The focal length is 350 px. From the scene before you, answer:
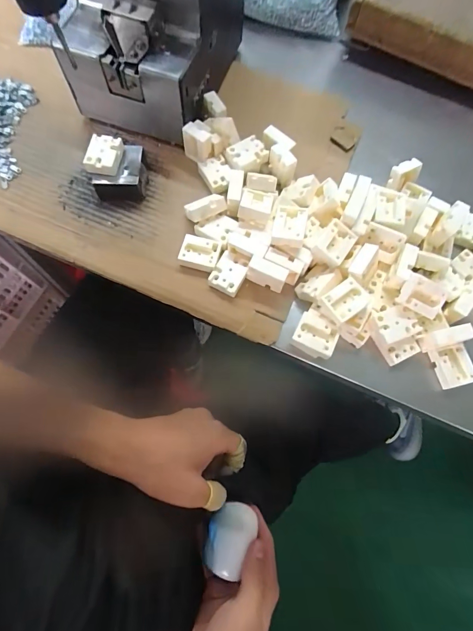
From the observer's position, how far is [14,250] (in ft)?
2.111

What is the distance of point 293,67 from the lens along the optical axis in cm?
46.9

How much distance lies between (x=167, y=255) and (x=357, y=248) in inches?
7.08

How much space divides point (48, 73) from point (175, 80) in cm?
20.4

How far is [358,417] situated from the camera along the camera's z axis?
37.20 inches

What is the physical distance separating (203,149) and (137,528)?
0.357m

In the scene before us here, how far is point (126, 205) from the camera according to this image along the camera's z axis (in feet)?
1.176

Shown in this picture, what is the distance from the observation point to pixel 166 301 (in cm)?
32.5

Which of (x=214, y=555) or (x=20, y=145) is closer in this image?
(x=214, y=555)

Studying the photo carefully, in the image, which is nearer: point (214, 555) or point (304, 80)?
point (214, 555)

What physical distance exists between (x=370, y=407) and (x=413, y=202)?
73.5cm

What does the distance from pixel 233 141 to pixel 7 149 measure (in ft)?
0.782

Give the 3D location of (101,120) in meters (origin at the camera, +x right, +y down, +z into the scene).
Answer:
(-0.148, -0.214, 0.384)

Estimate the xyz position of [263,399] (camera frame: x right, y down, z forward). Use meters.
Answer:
(0.080, 0.249, 1.020)

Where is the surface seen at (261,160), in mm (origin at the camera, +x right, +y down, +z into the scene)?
(26, -159, 358)

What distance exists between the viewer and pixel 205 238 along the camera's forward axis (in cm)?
33.0

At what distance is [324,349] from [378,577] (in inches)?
33.49

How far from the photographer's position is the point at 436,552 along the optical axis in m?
0.799

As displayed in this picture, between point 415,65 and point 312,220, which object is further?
point 415,65

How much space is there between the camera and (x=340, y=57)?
439mm

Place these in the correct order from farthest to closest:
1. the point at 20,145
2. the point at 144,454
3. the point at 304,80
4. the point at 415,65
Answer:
the point at 304,80
the point at 415,65
the point at 20,145
the point at 144,454

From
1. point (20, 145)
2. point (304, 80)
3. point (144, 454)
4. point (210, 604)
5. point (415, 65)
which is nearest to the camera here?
point (144, 454)

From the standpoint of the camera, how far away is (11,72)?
0.411 metres
